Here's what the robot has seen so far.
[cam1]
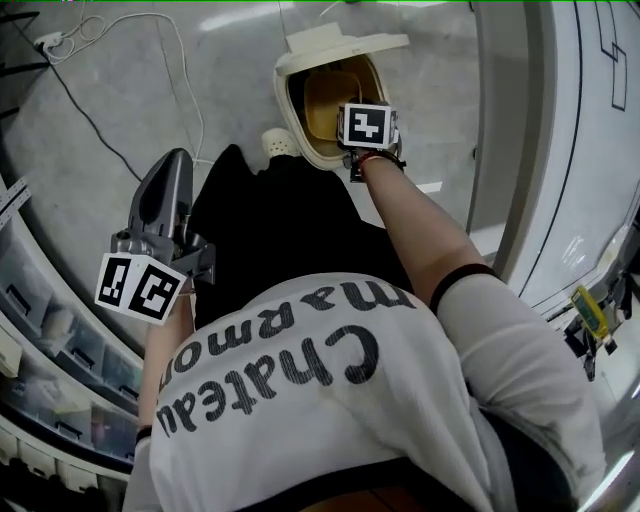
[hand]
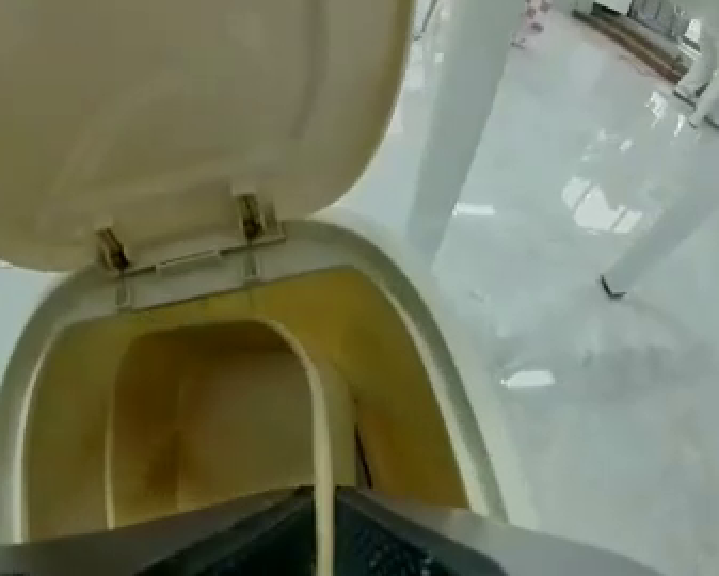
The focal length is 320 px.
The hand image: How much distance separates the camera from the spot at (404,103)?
111.1 centimeters
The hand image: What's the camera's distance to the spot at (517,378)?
55.9 centimeters
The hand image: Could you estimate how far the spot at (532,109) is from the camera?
118.1 centimeters
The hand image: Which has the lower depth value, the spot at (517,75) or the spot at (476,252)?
the spot at (476,252)
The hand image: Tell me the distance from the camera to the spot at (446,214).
39.2 centimeters
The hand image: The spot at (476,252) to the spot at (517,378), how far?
29.2 centimeters
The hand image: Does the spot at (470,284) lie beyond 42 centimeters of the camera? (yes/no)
yes
